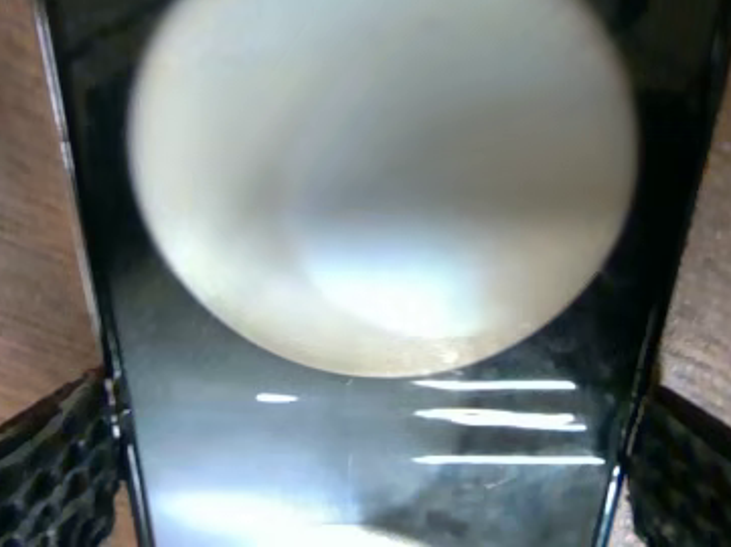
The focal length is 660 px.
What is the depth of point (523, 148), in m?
0.076
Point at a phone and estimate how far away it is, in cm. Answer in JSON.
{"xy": [280, 448], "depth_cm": 9.3}
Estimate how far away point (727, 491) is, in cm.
7.3
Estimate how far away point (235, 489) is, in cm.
9.7
